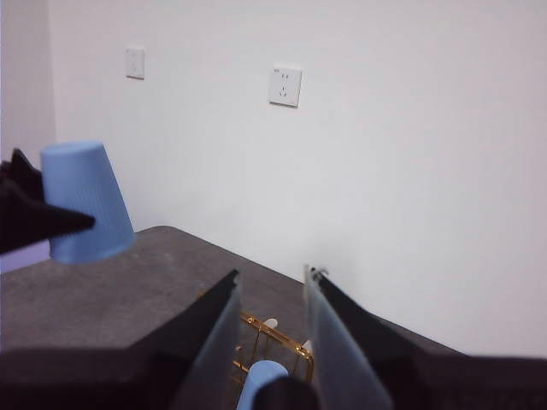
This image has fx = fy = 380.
- In this wrist-cam shot, is the blue ribbed cup at x=80, y=184 on the left or the right side of the fingers? Use a full sentence.
- With respect to the fingers, the blue ribbed cup at x=80, y=184 is located on the left.
- How far past the fingertips, in the pointing direction, is the blue ribbed cup at x=80, y=184? Use a full sentence.
- Ignoring sideways offset, the blue ribbed cup at x=80, y=184 is ahead of the fingertips along the tool axis by 0.195m.
